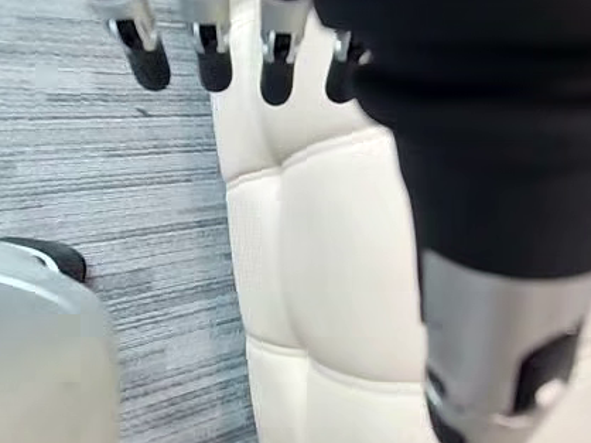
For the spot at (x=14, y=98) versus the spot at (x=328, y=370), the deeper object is the spot at (x=14, y=98).
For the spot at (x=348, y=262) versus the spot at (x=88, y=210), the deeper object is the spot at (x=88, y=210).
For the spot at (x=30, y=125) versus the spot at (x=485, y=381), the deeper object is the spot at (x=30, y=125).
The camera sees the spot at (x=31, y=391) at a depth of 181 mm.
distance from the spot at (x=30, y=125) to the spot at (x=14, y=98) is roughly 37 mm
